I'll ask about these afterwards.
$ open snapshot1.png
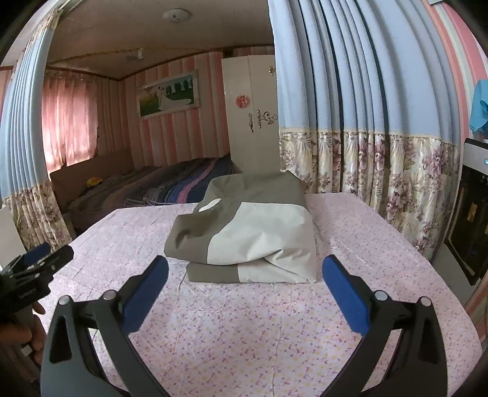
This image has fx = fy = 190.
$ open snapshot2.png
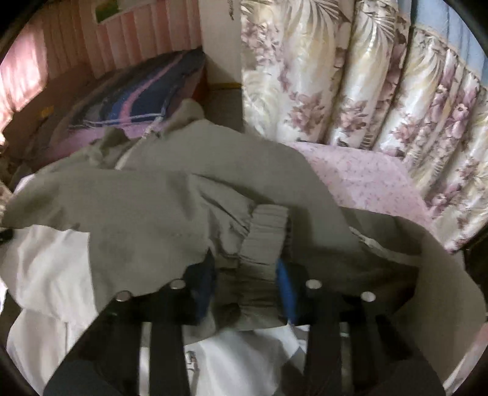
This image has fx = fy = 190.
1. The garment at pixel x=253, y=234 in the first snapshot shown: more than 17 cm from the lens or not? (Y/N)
Y
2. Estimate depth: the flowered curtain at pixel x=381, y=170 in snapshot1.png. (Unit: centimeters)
58.5 cm
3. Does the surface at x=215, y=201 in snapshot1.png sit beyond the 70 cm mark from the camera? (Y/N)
N
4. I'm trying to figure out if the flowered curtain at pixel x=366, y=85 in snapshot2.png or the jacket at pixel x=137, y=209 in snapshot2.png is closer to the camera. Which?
the jacket
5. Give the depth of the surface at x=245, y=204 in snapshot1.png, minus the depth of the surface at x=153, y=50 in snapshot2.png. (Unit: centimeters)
-147.2 cm
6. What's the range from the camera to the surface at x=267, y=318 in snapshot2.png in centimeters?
9.5 cm
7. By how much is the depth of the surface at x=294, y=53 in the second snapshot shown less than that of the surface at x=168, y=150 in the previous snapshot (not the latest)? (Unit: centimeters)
314.4 cm
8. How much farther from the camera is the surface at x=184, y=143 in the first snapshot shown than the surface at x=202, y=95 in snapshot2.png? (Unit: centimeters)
150.3 cm
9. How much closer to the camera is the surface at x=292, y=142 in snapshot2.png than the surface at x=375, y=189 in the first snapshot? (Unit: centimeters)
37.6 cm
